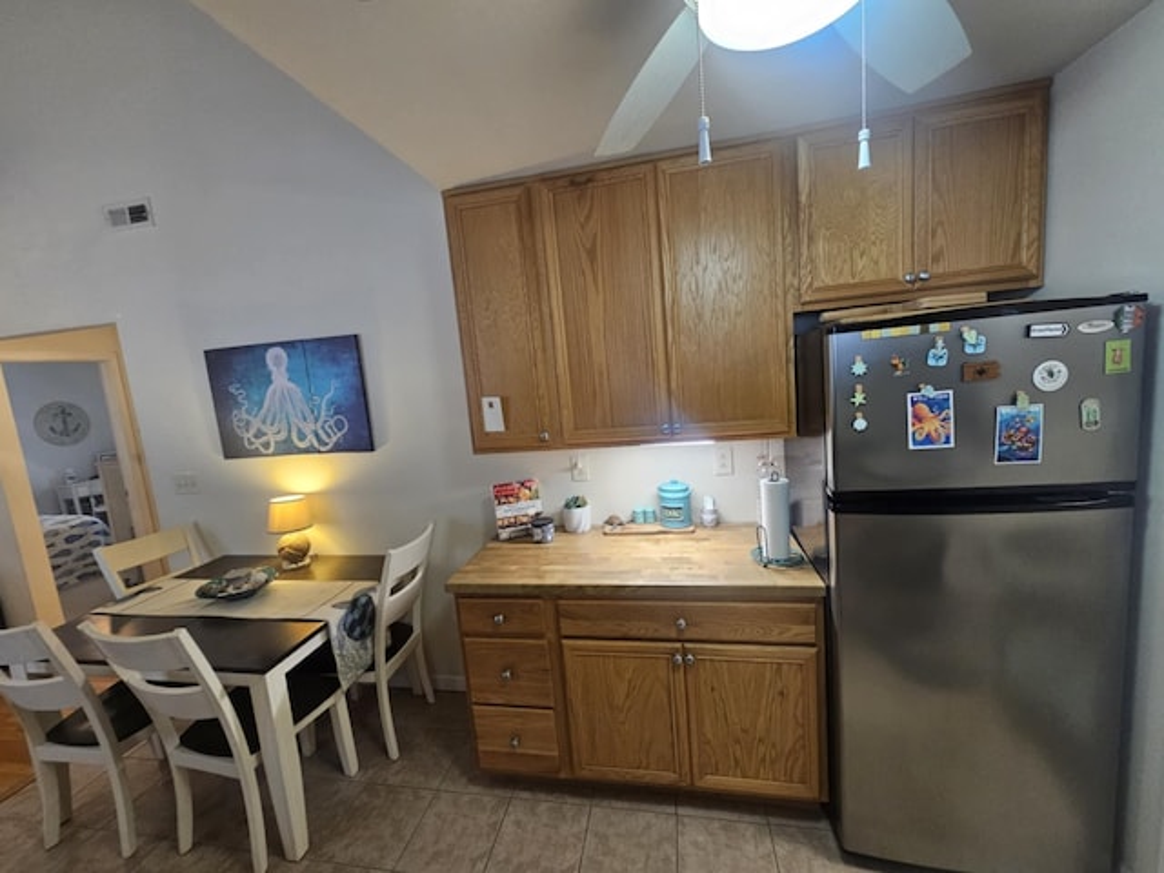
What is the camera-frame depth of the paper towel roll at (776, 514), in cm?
167.2
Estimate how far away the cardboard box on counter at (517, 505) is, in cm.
222.5
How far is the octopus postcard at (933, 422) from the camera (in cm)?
131.6
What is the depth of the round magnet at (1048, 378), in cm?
124.5
